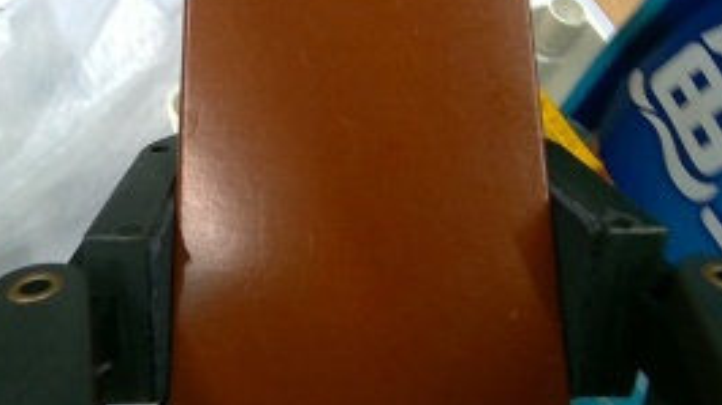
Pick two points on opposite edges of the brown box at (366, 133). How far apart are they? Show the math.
Physical size ~ 4.8 cm
Edge pixels: (183, 133), (538, 133)
Size in pixels = 538 - 183 = 355 px
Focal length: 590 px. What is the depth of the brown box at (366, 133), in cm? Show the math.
Distance from the camera = focal length * physical size / size in pixels = 590 * 4.8 / 355 = 8.0 cm
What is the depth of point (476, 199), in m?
0.078
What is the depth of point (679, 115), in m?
0.165
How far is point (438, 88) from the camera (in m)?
0.080
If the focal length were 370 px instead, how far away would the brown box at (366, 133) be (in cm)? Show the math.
Distance from the camera = focal length * physical size / size in pixels = 370 * 4.8 / 355 = 5.0 cm
